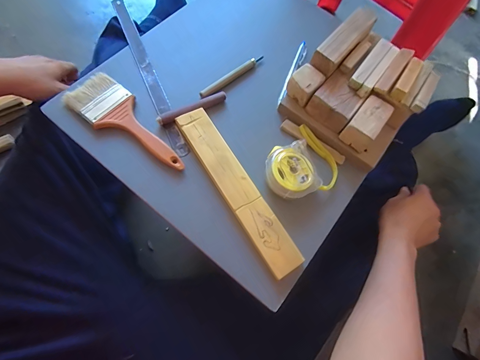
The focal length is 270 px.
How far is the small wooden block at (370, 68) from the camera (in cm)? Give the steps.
Endpoints: (387, 40), (351, 88)
Real span ≈ 8.4 cm
Apparent span = √((387 − 351)² + (88 − 40)²) = 60 px
Distance from the camera = focal length × real span / apparent span = 270 × 8.4 / 60 = 37.8 cm
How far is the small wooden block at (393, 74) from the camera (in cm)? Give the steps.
Endpoints: (408, 49), (378, 93)
Real span ≈ 7.3 cm
Apparent span = √((408 − 378)² + (93 − 49)²) = 53 px
Distance from the camera = focal length × real span / apparent span = 270 × 7.3 / 53 = 37.2 cm
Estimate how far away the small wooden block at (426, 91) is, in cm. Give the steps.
Endpoints: (438, 74), (414, 113)
Real span ≈ 6.1 cm
Apparent span = √((438 − 414)² + (113 − 74)²) = 46 px
Distance from the camera = focal length × real span / apparent span = 270 × 6.1 / 46 = 35.8 cm
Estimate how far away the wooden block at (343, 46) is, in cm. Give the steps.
Endpoints: (371, 10), (317, 69)
Real span ≈ 11.2 cm
Apparent span = √((371 − 317)² + (69 − 10)²) = 80 px
Distance from the camera = focal length × real span / apparent span = 270 × 11.2 / 80 = 37.8 cm
